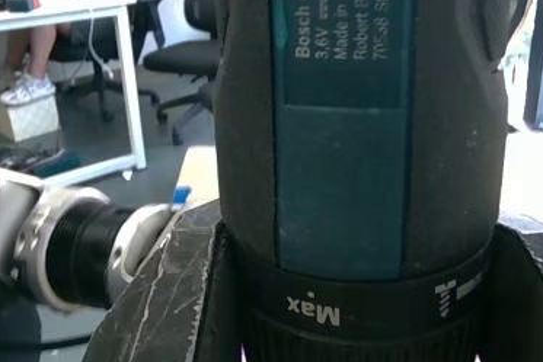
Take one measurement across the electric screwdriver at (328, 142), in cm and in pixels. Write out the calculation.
True span ≈ 3.6 cm
Edges: (217, 142), (504, 142)
Apparent span = 504 − 217 = 287 px
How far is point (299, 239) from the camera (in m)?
0.069
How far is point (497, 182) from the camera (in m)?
0.073
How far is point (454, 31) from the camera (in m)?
0.062
